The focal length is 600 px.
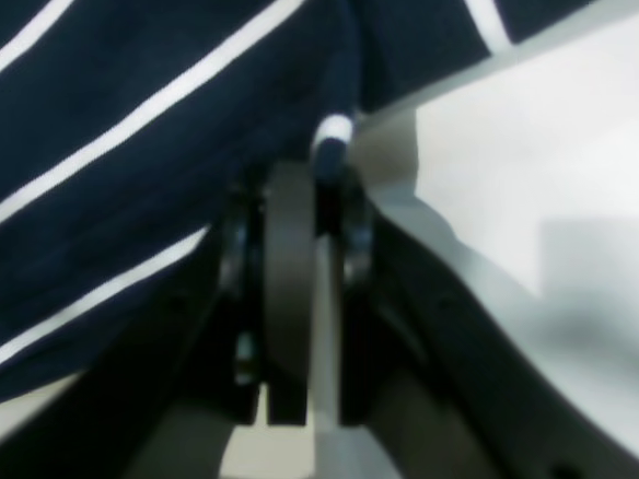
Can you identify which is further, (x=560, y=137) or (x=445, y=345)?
(x=560, y=137)

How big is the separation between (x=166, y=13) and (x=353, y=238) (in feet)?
0.245

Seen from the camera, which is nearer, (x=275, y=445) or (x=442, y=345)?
(x=442, y=345)

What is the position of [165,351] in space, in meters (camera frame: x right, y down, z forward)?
(-0.019, 0.014, 0.074)

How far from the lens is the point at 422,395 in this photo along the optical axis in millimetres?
75

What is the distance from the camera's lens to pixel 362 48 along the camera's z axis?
0.124 m

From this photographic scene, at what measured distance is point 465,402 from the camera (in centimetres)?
6.6

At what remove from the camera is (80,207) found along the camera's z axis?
15.0 cm

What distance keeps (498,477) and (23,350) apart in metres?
0.153

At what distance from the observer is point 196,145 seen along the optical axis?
13.3 centimetres

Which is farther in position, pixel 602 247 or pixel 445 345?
pixel 602 247

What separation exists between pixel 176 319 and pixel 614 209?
9.1cm

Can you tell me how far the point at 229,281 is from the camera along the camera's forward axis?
0.288 ft

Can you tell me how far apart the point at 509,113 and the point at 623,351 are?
55 mm

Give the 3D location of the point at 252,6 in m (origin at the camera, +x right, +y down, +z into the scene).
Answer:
(-0.014, -0.049, 0.126)

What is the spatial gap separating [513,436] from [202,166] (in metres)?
0.092

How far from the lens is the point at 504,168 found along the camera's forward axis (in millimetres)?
128

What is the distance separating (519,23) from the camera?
115 mm

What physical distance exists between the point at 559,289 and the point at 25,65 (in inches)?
5.35

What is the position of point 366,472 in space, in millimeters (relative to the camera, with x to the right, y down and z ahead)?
(12, 60, 153)

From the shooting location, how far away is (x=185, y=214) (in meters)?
0.137
